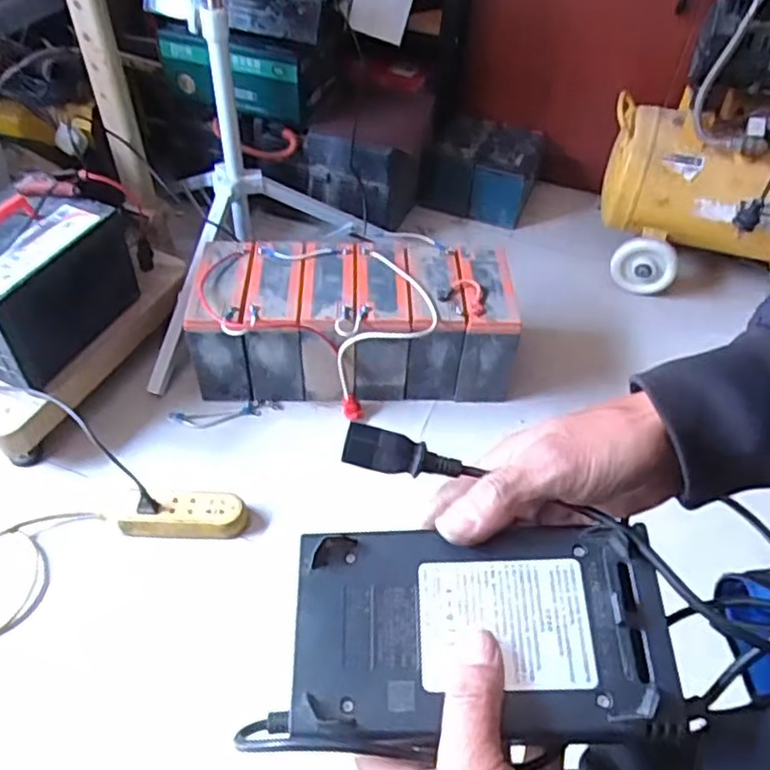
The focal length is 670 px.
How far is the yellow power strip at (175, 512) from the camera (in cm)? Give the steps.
Opposite edges: (117, 514), (249, 514)
Actual size ≈ 17.1 cm
Apparent size = 249 − 117 = 132 px
Distance = focal length × actual size ÷ apparent size = 670 × 17.1 ÷ 132 = 86.8 cm
